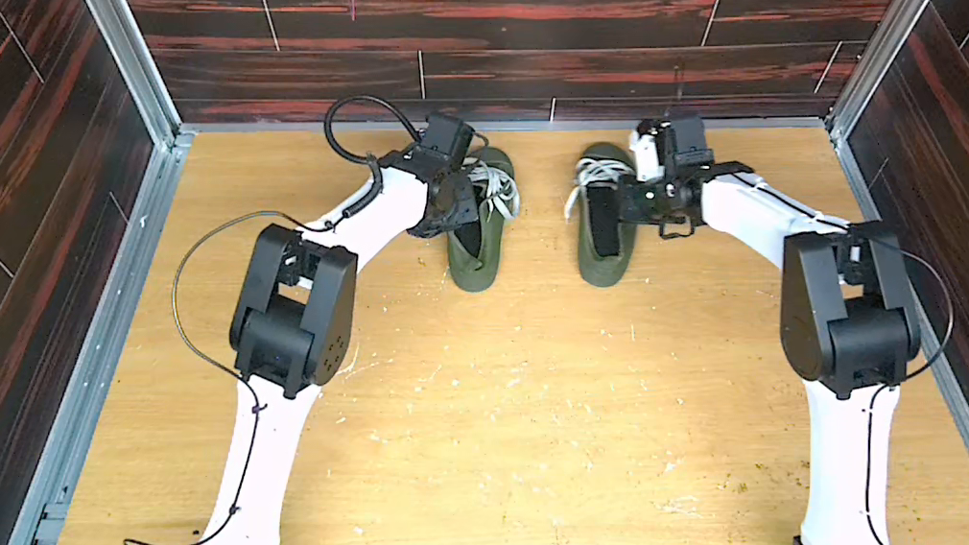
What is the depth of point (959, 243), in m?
0.964
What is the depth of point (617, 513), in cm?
83.2
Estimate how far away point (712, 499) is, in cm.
84.1
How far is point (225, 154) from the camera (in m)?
1.199
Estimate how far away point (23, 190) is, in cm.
86.3
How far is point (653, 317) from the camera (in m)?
0.999
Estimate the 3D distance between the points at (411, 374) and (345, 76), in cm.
51.1
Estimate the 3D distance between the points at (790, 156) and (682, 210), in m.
0.480
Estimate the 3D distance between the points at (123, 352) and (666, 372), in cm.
74.1
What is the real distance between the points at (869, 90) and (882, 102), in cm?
3.1
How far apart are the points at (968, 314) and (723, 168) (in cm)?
45.4
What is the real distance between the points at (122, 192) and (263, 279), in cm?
63.5
